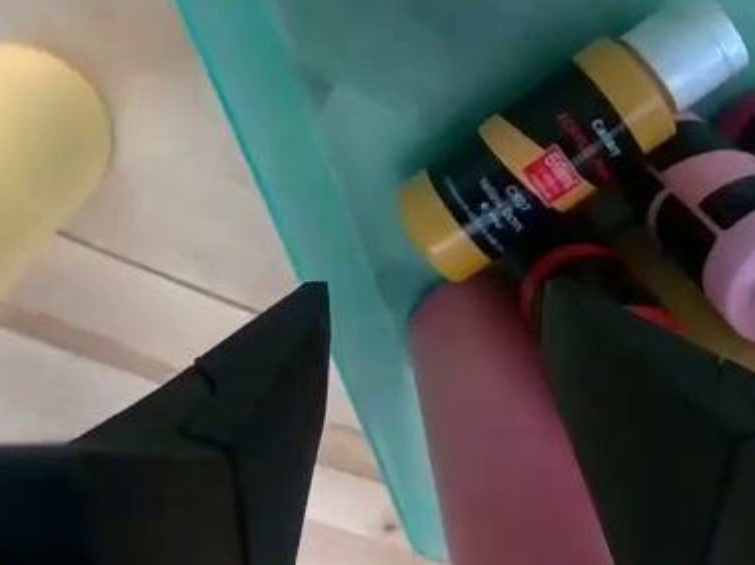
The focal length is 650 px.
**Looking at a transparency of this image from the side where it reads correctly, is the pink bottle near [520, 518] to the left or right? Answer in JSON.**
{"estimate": "right"}

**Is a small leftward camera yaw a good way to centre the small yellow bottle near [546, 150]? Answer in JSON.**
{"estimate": "no"}

